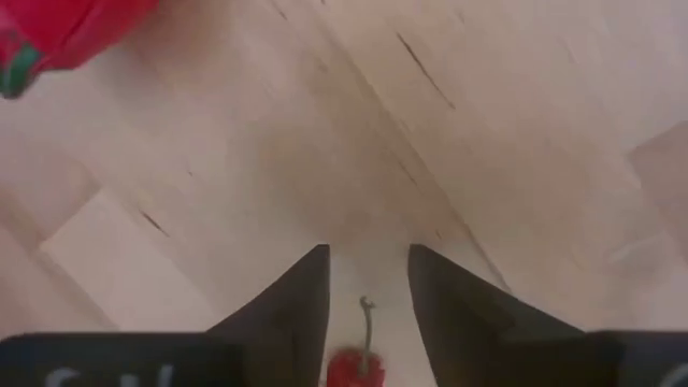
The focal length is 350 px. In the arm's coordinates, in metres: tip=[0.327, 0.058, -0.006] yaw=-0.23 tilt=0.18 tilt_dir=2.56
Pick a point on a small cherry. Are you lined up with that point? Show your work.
Small cherry: pixel (356, 369)
Where the gripper would land: (375, 249)
Offset right in the image ≈ -0.006 m
Offset up in the image ≈ -0.049 m
Image right, in the arm's axes = (cos(yaw), sin(yaw)) = (cos(-0.23), sin(-0.23)) = (0.974, -0.228)
Image up, in the arm's axes = (-sin(yaw), cos(yaw)) = (0.228, 0.974)
Move = offset right × image right + offset up × image up = -0.006 × (0.974, -0.228) + (-0.049) × (0.228, 0.974) = (-0.017, -0.046) m
Goal = tip + move = (0.327, 0.058) + (-0.017, -0.046) = (0.310, 0.012) m
Distance to move = √((-0.017)² + (-0.046)²) = 0.049 m
Lined up (within 0.02 m)? 0.049 ≥ 0.02, so no
